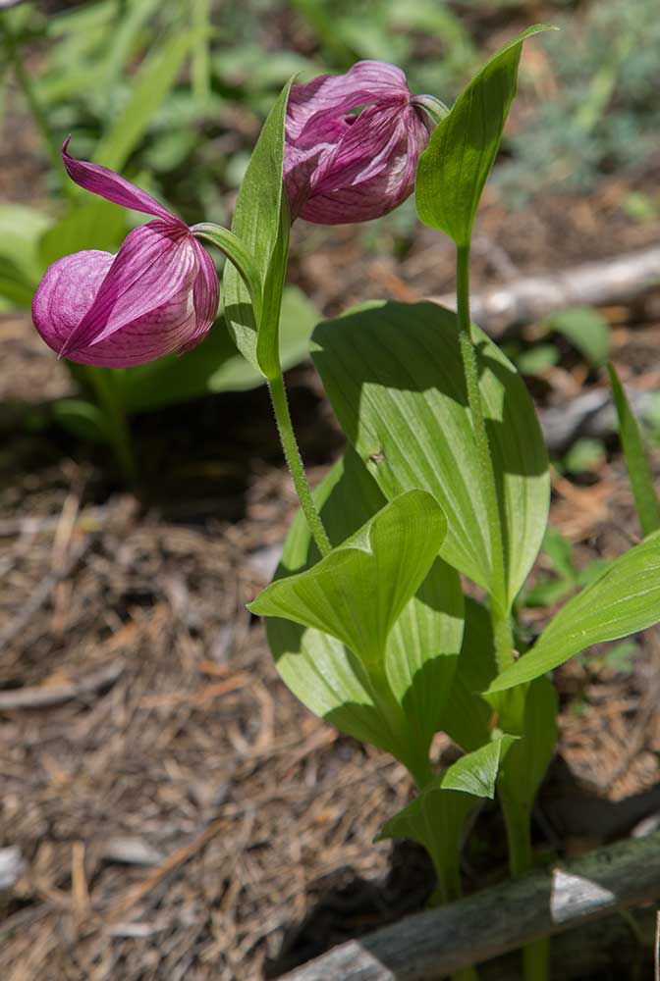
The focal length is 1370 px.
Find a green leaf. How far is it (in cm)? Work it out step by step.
Position in the image: (405, 647)
Opposite edges: (331, 471), (402, 756)
Size in pixels = √((402 - 331)² + (756 - 471)²) = 294 px
True size ≈ 11.3 cm
Depth = focal length × true size / size in pixels = 1370 × 11.3 / 294 = 52.7 cm
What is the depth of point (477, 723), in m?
0.538
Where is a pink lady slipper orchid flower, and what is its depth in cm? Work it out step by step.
Position in the image: (127, 285)
Opposite edges: (107, 366), (148, 195)
Size in pixels = √((148 - 107)² + (366 - 195)²) = 176 px
True size ≈ 5.3 cm
Depth = focal length × true size / size in pixels = 1370 × 5.3 / 176 = 41.3 cm
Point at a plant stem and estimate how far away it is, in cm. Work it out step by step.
Position in the image: (485, 466)
Opposite edges: (459, 245), (506, 666)
Size in pixels = √((506 - 459)² + (666 - 245)²) = 424 px
True size ≈ 15.0 cm
Depth = focal length × true size / size in pixels = 1370 × 15.0 / 424 = 48.5 cm
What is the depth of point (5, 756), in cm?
69.4
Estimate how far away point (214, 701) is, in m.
0.707
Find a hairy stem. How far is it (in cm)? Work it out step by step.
Position in the image: (296, 461)
Opposite edges: (272, 379), (323, 553)
Size in pixels = √((323 - 272)² + (553 - 379)²) = 181 px
True size ≈ 6.2 cm
Depth = focal length × true size / size in pixels = 1370 × 6.2 / 181 = 46.9 cm
